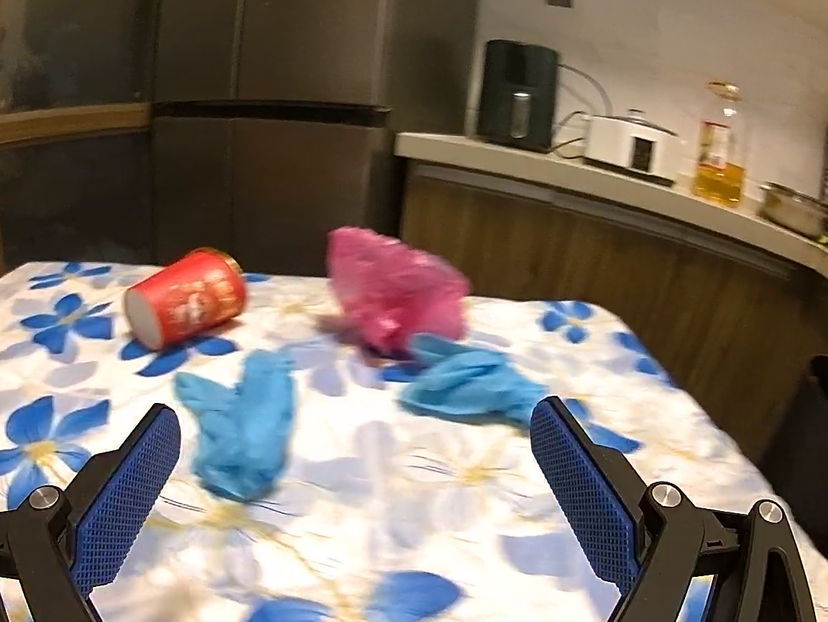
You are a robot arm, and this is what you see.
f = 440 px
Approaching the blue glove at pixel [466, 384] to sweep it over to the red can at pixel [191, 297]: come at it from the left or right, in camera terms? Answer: Right
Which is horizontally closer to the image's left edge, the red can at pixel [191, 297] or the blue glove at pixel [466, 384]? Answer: The red can
